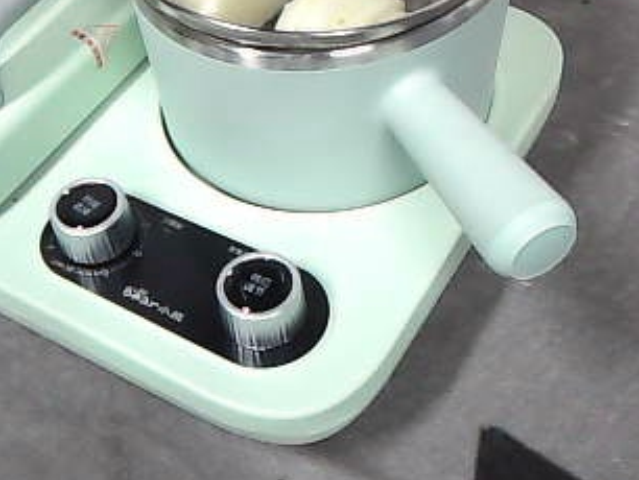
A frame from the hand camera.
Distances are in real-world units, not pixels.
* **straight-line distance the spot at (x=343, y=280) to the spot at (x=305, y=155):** 5.2 centimeters
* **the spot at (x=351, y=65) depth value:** 34.0 centimeters
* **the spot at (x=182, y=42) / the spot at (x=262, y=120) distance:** 4.2 centimeters
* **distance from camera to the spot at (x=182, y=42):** 34.8 centimeters
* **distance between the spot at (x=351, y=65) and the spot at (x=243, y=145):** 6.0 centimeters
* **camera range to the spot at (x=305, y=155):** 37.2 centimeters
